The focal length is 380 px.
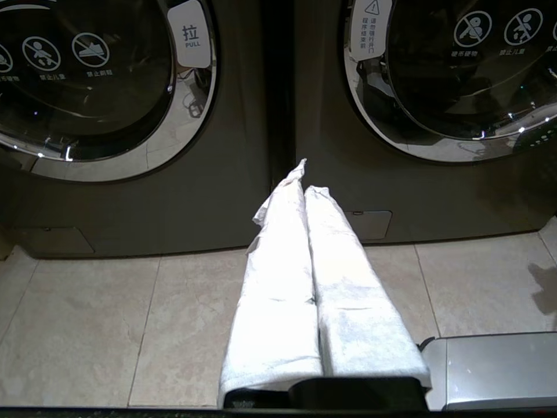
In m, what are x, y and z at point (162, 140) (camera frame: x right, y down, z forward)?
(-0.220, -0.131, 0.708)

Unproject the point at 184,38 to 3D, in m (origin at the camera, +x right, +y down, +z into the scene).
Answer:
(-0.145, -0.263, 0.575)

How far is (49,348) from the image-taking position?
86.6 cm

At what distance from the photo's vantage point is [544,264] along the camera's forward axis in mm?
960

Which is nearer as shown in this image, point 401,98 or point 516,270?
point 401,98

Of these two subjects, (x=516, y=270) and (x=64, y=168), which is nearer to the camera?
(x=64, y=168)

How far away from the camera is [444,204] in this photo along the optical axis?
35.18 inches

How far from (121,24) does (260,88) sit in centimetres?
24.7

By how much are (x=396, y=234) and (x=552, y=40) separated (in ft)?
1.687

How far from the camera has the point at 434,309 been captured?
89.3cm

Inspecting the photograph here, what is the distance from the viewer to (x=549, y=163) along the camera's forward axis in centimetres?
81.7

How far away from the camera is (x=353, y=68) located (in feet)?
2.025

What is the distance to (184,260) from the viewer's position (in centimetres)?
100.8

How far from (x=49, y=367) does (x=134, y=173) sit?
0.502 metres

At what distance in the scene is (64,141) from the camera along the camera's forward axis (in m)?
0.704

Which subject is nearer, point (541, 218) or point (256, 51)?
point (256, 51)

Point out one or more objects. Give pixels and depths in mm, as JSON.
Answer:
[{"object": "washing machine", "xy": [454, 185], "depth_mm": 843}, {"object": "tiled floor", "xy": [71, 325], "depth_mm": 901}]

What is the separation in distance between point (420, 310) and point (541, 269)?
0.343 metres
